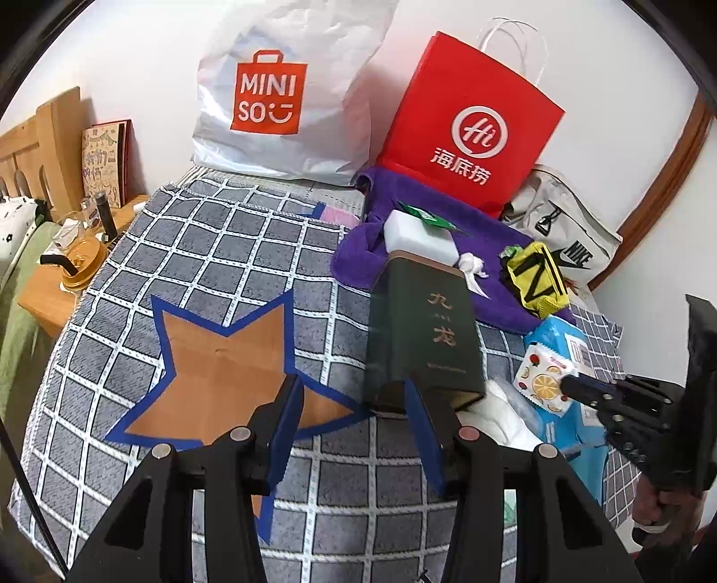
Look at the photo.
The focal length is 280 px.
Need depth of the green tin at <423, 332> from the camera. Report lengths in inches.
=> 7.3 in or so.
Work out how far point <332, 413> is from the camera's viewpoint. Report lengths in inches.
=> Estimated at 7.7 in.
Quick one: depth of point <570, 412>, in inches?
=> The depth is 7.9 in.
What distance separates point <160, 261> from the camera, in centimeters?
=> Point <160, 261> sits about 21.6 cm away.
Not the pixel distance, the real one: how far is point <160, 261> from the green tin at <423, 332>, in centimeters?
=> Roughly 24.5 cm in a straight line.
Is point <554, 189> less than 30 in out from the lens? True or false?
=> True.
